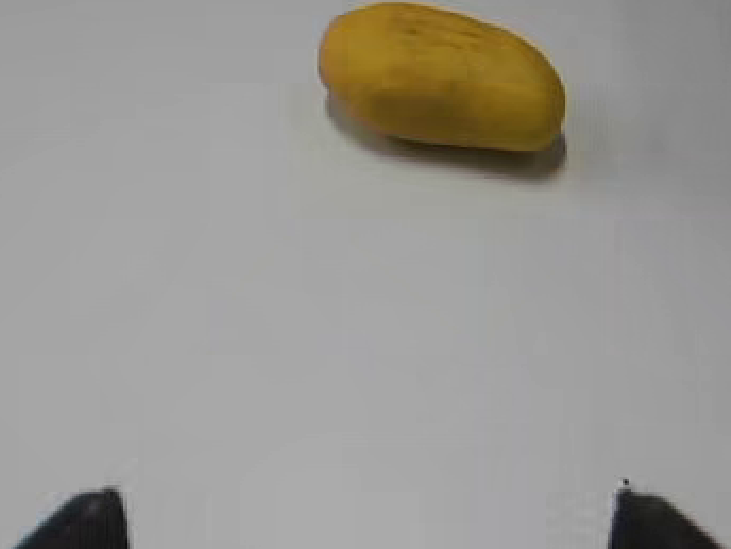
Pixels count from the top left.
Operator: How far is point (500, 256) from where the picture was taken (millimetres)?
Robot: 456 millimetres
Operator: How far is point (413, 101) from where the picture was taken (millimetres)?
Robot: 471 millimetres
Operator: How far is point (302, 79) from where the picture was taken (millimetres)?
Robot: 535 millimetres
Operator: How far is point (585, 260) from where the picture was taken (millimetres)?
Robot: 452 millimetres
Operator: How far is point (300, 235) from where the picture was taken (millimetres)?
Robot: 469 millimetres
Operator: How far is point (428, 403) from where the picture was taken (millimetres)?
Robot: 411 millimetres
